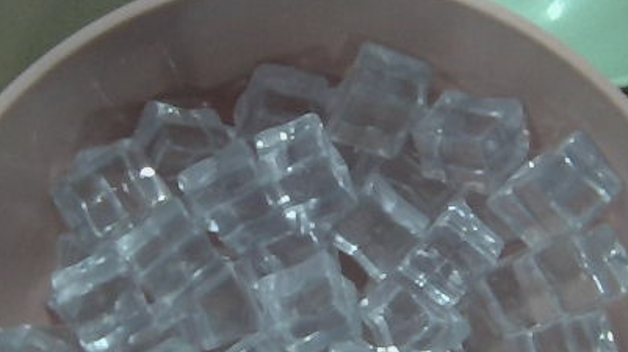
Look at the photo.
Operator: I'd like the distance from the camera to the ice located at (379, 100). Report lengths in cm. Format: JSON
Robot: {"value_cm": 20.4}
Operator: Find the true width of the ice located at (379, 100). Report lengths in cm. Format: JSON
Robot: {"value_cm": 2.5}
